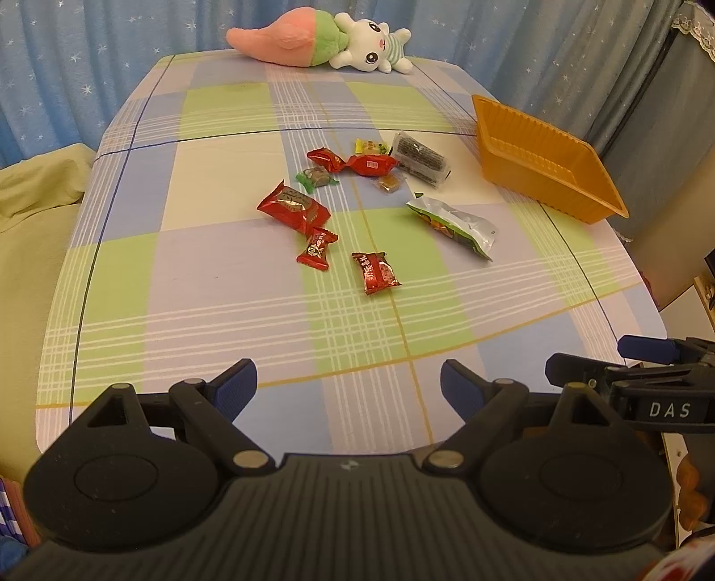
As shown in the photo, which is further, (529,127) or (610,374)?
(529,127)

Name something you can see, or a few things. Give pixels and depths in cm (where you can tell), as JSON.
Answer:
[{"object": "dark clear-wrapped bar", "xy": [419, 156]}, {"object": "white bunny plush", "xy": [373, 43], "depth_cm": 55.2}, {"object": "small red candy", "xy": [316, 249], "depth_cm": 31.2}, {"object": "checked tablecloth", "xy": [224, 290], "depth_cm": 28.9}, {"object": "red foil sweet", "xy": [374, 272], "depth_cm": 30.8}, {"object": "silver pouch", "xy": [456, 222], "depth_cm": 35.2}]

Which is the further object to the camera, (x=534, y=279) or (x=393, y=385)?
(x=534, y=279)

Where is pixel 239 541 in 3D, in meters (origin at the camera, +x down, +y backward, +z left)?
(0.040, -0.038, 0.017)

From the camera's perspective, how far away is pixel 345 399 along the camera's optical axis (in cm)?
25.4

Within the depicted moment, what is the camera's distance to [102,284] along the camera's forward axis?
26.8 cm

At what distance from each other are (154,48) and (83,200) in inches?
23.49

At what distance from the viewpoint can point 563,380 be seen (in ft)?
0.523

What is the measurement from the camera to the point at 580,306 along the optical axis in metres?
0.346

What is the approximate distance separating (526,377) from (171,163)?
48.2 cm

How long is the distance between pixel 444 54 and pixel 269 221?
0.832 m

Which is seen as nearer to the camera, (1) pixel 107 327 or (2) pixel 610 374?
(2) pixel 610 374

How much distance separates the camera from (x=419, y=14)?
68.3cm

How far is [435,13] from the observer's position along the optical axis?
2.213ft

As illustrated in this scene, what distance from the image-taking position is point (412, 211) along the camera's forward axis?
0.384 m

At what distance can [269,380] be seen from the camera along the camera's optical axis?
0.253 metres

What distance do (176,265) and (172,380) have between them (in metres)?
0.115

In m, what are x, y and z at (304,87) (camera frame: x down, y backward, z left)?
(-0.354, -0.526, 0.080)
